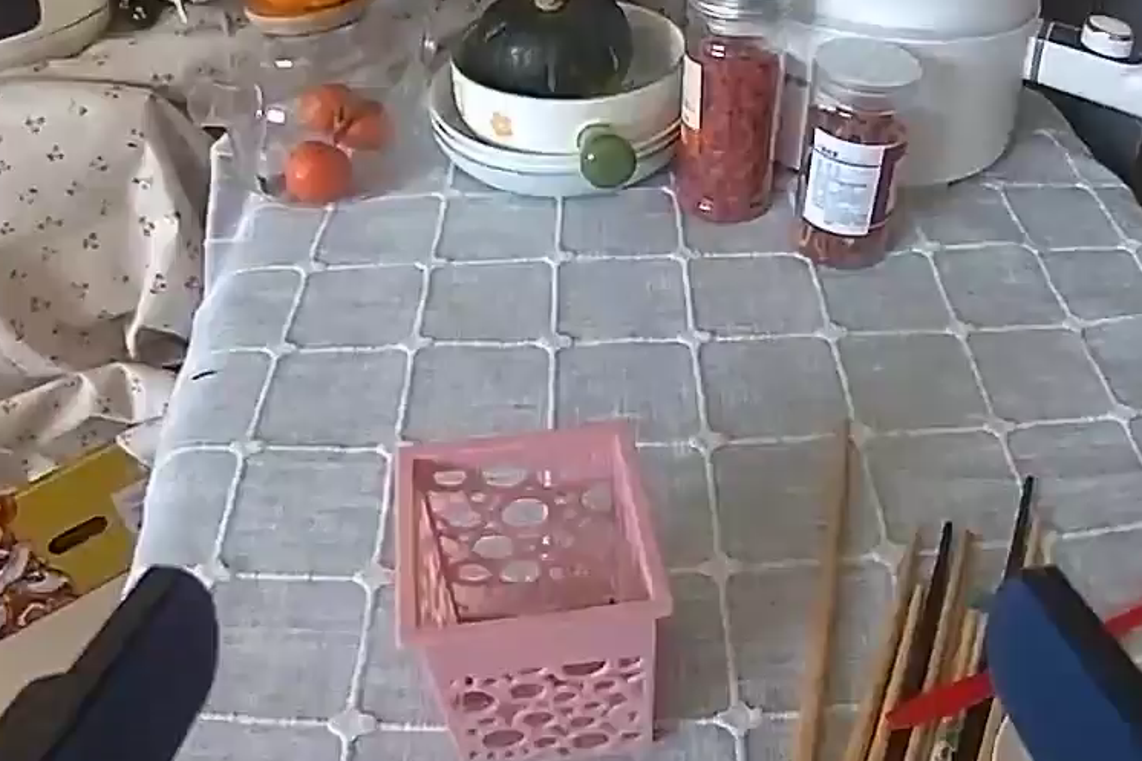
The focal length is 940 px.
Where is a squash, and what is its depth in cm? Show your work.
Position in the image: (550, 39)
Edges: (461, 37), (631, 37)
Size in the image = 631 − 461 = 170 px
Physical size ≈ 10.5 cm
Distance from the camera = focal length × physical size ÷ size in the image = 940 × 10.5 ÷ 170 = 58.1 cm
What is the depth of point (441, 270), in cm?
52.6
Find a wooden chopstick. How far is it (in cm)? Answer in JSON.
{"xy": [839, 501], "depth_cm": 39.1}
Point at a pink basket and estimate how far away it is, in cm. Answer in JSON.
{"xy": [525, 653], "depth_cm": 25.6}
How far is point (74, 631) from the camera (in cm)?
67.3
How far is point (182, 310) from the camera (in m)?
0.657
